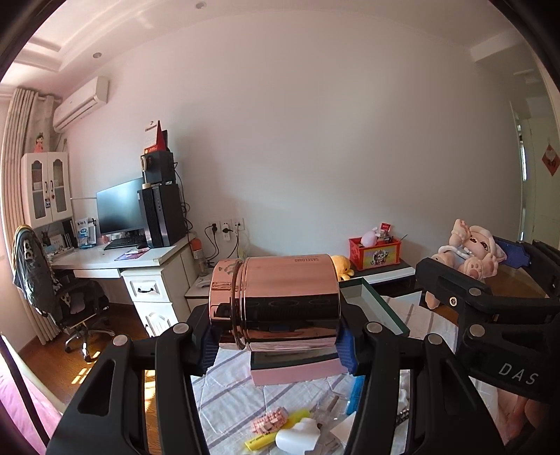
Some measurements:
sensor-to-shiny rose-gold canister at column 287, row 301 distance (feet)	0.3
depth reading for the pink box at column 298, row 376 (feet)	1.0
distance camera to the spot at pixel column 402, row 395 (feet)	0.7
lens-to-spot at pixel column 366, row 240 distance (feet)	4.4
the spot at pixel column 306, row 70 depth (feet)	4.1
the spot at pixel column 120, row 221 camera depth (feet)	4.3
